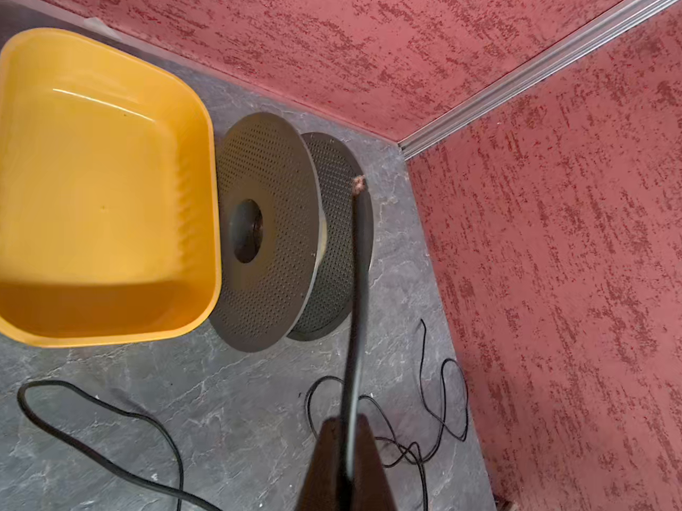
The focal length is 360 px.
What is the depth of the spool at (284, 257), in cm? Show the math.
True size ≈ 16.3 cm
Opposite edges: (281, 338), (291, 126)
Apparent size = √((291 − 281)² + (338 − 126)²) = 212 px
Distance from the camera = focal length × true size ÷ apparent size = 360 × 16.3 ÷ 212 = 27.7 cm
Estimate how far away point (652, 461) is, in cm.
56.6
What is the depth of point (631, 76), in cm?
60.1
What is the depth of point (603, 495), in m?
0.61
